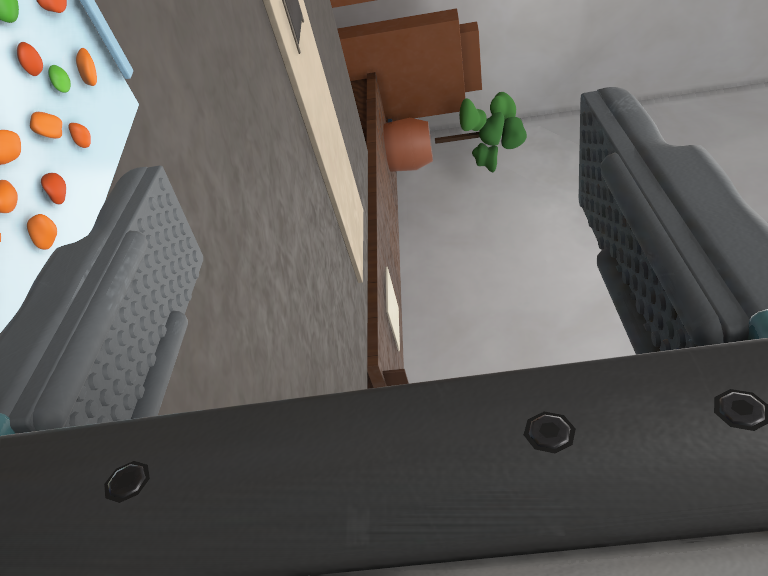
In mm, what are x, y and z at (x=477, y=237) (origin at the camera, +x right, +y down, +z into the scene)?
(438, -237, 2981)

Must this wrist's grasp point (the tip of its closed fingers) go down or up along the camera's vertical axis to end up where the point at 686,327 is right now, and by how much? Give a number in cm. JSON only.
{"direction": "down", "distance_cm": 3.1}

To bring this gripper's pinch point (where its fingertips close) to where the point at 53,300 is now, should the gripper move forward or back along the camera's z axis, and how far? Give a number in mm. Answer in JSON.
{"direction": "back", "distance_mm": 41}

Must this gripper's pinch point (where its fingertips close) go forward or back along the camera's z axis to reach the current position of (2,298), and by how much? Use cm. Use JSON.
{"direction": "forward", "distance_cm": 22.1}

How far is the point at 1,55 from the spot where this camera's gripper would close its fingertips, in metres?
0.36

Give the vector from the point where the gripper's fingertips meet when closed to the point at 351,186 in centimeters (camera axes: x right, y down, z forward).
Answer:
(-8.2, -23.7, 149.3)

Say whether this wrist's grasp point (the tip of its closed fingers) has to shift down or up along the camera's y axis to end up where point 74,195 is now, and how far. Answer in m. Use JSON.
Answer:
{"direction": "up", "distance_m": 0.041}

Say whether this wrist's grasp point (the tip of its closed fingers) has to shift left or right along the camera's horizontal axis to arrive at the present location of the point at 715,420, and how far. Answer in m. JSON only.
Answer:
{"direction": "right", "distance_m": 0.033}

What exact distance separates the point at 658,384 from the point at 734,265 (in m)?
0.03

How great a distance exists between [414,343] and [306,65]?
1.61m

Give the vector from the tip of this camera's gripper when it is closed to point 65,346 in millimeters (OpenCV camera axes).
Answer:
(-49, 35, -50)

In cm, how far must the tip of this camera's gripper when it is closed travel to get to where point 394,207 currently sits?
281.3

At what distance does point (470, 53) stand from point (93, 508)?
2919 mm

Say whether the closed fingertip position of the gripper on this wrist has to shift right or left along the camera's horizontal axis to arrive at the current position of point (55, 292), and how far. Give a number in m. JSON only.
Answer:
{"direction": "left", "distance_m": 0.056}

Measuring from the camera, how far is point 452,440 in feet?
0.20

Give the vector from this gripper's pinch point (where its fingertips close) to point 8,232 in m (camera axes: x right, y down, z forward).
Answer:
(-0.225, -0.008, 0.232)

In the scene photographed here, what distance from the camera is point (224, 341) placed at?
0.72 m

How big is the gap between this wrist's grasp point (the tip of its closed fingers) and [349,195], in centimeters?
146.4

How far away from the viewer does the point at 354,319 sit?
1543 mm

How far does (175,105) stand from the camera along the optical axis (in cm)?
66.1
